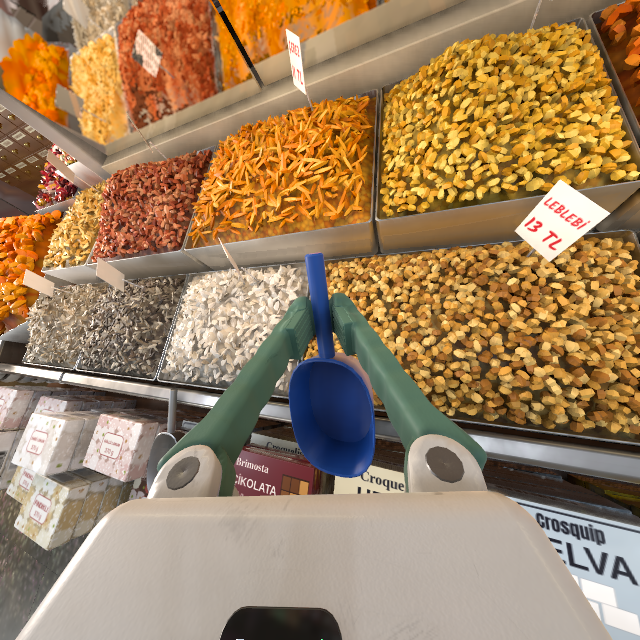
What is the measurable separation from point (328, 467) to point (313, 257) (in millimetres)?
186

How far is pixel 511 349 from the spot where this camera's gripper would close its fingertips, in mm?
226

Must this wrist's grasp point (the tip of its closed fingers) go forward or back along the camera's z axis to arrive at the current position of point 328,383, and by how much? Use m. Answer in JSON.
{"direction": "forward", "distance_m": 0.040}

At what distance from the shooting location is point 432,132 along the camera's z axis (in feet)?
0.954

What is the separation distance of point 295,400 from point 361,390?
61 mm

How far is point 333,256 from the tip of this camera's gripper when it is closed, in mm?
267

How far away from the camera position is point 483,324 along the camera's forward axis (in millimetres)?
260

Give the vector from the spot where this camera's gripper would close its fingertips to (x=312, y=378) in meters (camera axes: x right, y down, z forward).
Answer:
(-0.009, 0.062, 0.042)

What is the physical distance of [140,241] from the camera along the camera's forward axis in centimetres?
49.1

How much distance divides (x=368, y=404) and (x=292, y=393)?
7.0 centimetres

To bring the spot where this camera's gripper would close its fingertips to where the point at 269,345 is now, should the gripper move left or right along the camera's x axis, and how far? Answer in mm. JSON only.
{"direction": "left", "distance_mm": 31}

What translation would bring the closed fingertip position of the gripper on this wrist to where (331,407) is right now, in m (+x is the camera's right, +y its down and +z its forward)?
(0.009, 0.092, 0.047)

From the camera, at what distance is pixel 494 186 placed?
27.0 centimetres

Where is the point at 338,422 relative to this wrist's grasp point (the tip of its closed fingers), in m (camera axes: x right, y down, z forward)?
(0.017, 0.108, 0.049)

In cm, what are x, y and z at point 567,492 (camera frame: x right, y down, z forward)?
(35.2, 24.5, 32.0)

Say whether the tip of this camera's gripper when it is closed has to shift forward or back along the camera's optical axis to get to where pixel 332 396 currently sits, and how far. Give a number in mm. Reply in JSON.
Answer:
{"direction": "forward", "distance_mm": 43}

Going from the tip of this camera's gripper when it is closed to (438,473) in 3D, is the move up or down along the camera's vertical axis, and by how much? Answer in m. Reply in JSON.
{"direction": "down", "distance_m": 0.045}

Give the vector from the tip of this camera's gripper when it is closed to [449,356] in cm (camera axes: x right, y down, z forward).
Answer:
(15.1, 4.8, 9.0)

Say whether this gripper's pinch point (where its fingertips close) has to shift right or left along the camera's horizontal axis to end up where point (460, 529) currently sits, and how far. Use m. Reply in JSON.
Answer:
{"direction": "right", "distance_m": 0.024}

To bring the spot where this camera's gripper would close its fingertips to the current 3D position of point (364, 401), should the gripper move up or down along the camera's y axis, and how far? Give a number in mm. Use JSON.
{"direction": "down", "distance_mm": 81}
